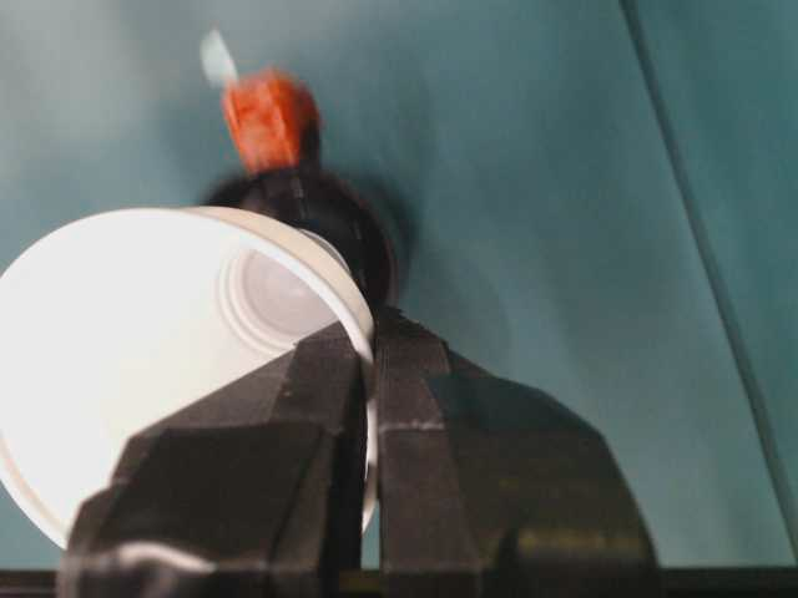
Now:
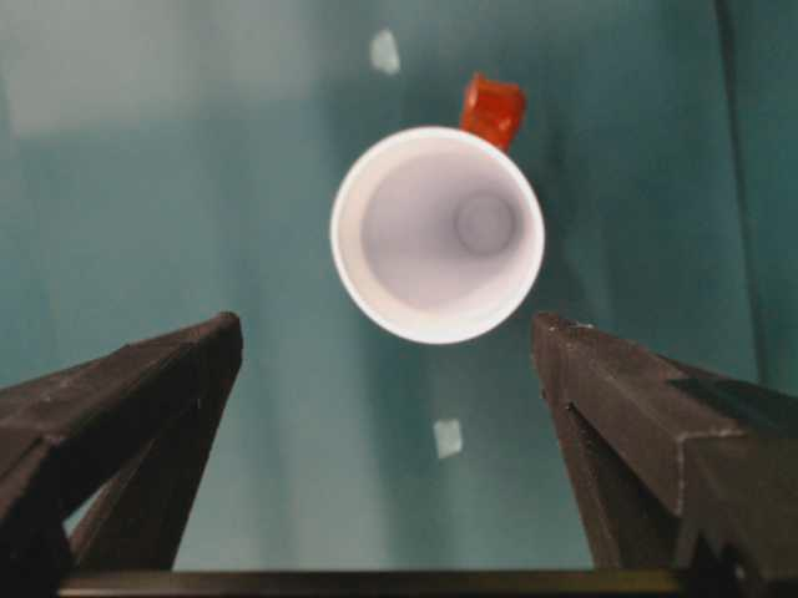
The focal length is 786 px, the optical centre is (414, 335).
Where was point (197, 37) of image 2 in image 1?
[7, 91]
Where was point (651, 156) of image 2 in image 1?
[559, 113]
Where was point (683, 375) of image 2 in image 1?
on the gripper
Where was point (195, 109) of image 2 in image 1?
[27, 173]
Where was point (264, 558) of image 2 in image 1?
out of view
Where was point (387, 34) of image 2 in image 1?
[215, 34]
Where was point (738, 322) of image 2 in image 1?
[706, 288]
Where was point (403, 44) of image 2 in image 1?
[238, 45]
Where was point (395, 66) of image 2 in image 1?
[235, 74]
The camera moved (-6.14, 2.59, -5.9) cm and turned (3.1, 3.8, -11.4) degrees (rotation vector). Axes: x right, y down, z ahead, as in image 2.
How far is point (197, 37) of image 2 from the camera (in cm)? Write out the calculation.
Match in image 1: (7, 91)
Lens distortion: small
With the camera's turn undone = (7, 91) rotated by (-3.1, -3.8, 11.4) degrees = (1, 47)
Disparity in x = 1 - 197 = -196 px
Pixels from centre = 1 - 414 = -413 px
Depth = (focal length * move right - pixels from centre * move ahead) / disparity = (786 * (-6.14) - (-413) * (-5.9)) / (-196) = (-4826.04 - 2436.7) / (-196) = -7262.74 / (-196) = 37.1 cm
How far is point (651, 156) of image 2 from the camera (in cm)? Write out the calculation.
Match in image 1: (559, 113)
Lens distortion: small
With the camera's turn undone = (559, 113) rotated by (-3.1, -3.8, 11.4) degrees = (540, 187)
Disparity in x = 540 - 651 = -111 px
Pixels from centre = 540 - 414 = 126 px
Depth = (focal length * move right - pixels from centre * move ahead) / disparity = (786 * (-6.14) - 126 * (-5.9)) / (-111) = (-4826.04 - (-743.4)) / (-111) = -4082.64 / (-111) = 36.8 cm
